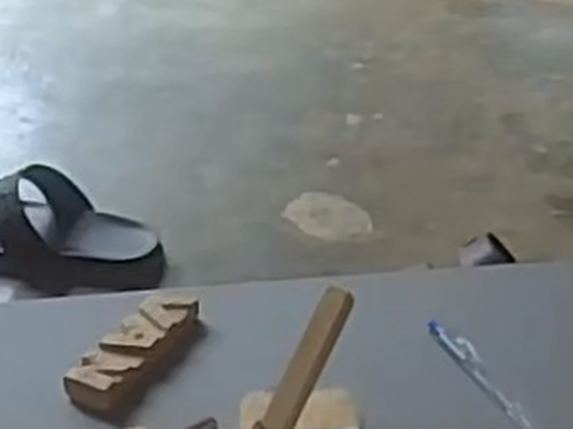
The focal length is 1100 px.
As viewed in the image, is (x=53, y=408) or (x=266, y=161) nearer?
(x=53, y=408)

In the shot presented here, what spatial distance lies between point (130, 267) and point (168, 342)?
48.9 cm

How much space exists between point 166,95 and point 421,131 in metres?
0.354

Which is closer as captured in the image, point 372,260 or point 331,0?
point 372,260

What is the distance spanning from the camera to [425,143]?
1.433 meters

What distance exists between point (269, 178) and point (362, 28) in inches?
18.80

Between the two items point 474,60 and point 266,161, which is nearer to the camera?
point 266,161

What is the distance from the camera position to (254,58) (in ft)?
5.335

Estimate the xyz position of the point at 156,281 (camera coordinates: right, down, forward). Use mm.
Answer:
(-137, 71, 1177)

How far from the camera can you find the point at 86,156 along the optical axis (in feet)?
4.538

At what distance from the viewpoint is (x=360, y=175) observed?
4.483 feet

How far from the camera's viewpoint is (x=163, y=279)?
3.844ft

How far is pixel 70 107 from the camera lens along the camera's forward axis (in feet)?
4.946

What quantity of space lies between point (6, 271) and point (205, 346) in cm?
52.6

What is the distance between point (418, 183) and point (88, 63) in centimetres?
55.2

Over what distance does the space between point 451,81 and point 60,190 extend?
63.3 cm

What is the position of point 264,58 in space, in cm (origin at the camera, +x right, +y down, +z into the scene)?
(-3.1, -22.8, 162.4)

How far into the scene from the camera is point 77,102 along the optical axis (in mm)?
1522

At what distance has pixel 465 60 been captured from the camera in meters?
1.650

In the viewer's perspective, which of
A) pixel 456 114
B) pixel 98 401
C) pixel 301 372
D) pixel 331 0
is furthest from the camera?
pixel 331 0

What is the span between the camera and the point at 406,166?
4.554ft

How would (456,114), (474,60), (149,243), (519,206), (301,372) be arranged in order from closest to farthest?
(301,372) < (149,243) < (519,206) < (456,114) < (474,60)

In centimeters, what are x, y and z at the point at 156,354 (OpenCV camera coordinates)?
(-8.1, 8.8, 69.3)
